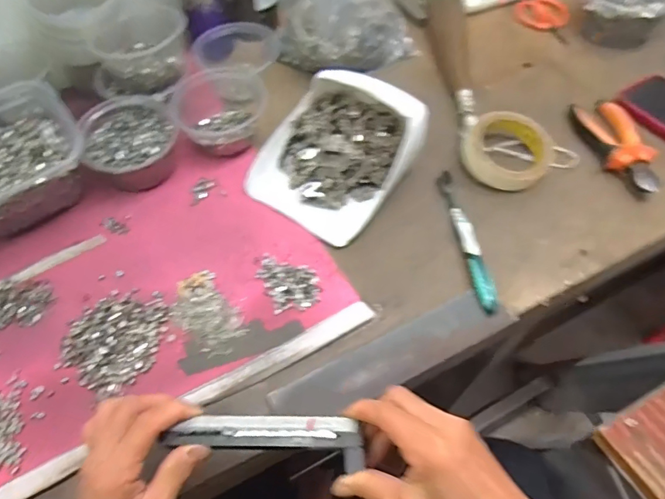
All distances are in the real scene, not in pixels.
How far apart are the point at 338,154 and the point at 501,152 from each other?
0.679 feet

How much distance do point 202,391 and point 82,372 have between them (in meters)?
0.119

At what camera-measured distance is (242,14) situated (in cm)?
74.3

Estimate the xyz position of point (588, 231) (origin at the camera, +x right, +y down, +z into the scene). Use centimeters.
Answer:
(27.3, -1.7, 53.7)

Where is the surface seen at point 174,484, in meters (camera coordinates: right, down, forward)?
(-0.112, 0.166, 0.305)

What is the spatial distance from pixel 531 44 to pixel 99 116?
60.2cm

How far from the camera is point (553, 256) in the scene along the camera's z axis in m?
0.510

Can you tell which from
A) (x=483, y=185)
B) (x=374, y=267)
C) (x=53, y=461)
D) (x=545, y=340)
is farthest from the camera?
(x=545, y=340)

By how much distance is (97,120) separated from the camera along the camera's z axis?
1.750ft

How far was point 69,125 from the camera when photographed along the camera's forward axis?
0.509 m

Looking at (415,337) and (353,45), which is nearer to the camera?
(415,337)

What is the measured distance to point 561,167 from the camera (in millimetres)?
580

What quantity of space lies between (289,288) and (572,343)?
42.16 inches

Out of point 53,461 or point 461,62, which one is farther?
point 461,62

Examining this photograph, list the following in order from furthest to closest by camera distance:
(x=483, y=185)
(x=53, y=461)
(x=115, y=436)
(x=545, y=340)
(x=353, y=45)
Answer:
(x=545, y=340)
(x=353, y=45)
(x=483, y=185)
(x=53, y=461)
(x=115, y=436)

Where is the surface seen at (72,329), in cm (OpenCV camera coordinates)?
(-26.2, 8.1, 43.9)

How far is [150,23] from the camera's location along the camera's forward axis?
2.094ft

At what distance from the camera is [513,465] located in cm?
56.5

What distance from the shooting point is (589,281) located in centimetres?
51.6

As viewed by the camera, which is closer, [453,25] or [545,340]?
[453,25]

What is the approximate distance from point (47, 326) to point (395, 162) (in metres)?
0.398

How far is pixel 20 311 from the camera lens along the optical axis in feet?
1.471

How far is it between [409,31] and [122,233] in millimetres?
509
